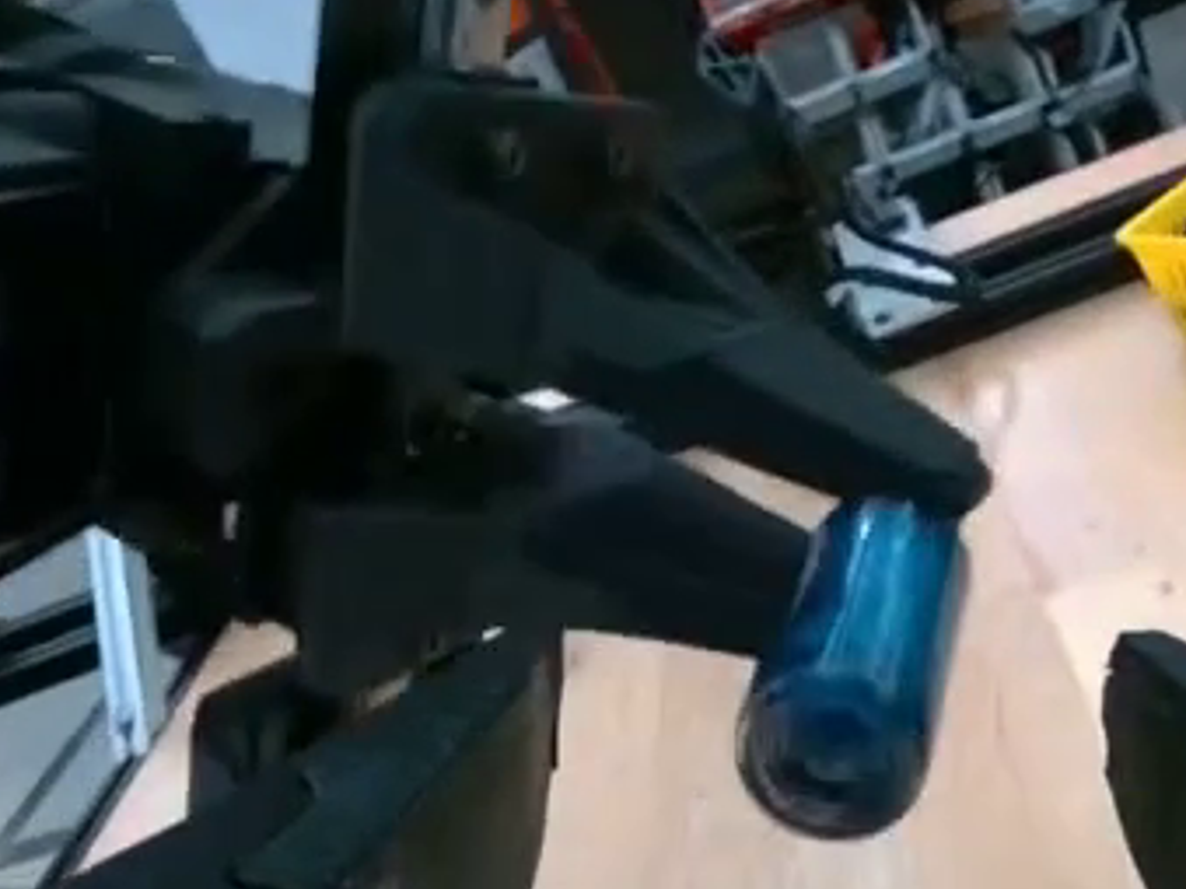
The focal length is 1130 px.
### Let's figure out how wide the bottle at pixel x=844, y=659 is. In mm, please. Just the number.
17

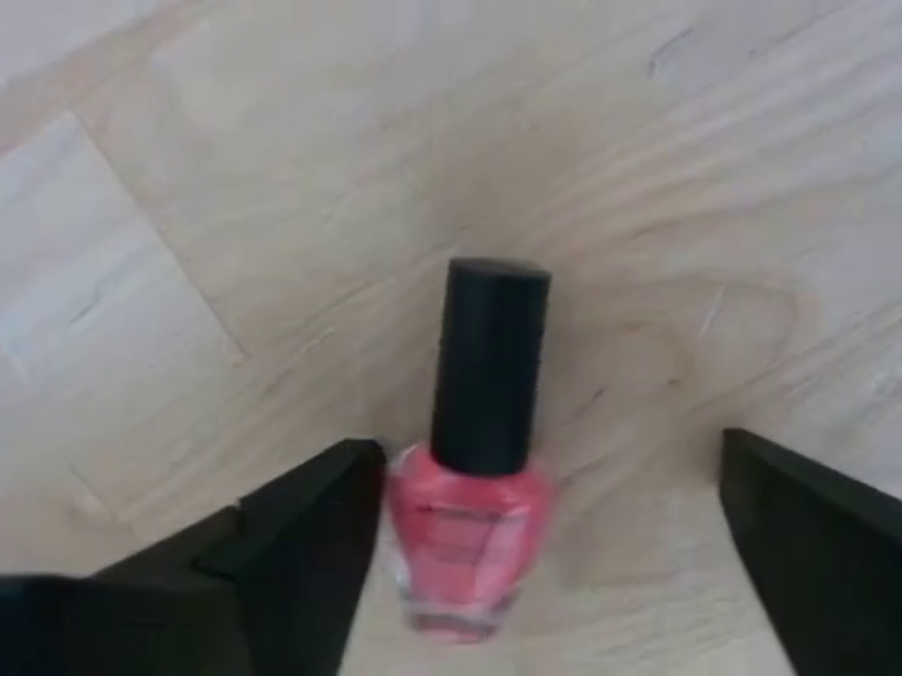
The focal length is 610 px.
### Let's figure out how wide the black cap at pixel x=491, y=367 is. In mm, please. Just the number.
14

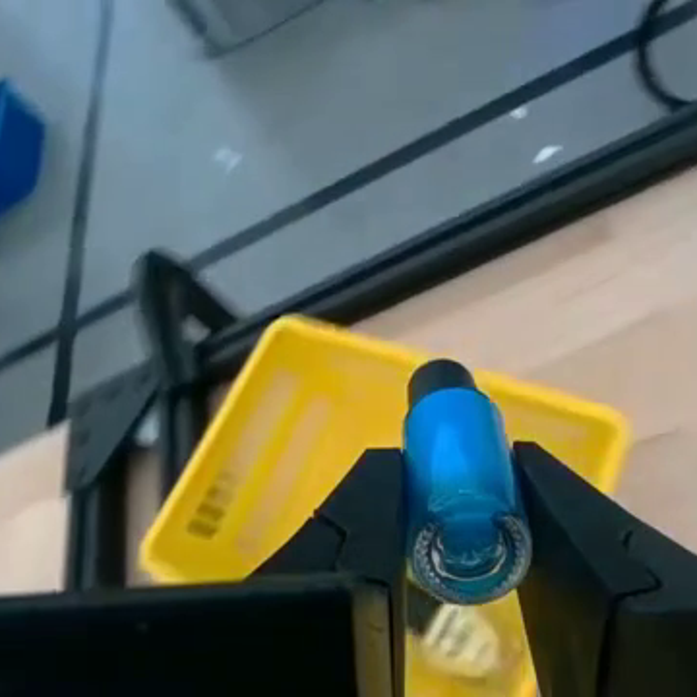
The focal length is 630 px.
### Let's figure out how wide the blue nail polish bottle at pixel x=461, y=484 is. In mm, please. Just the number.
15

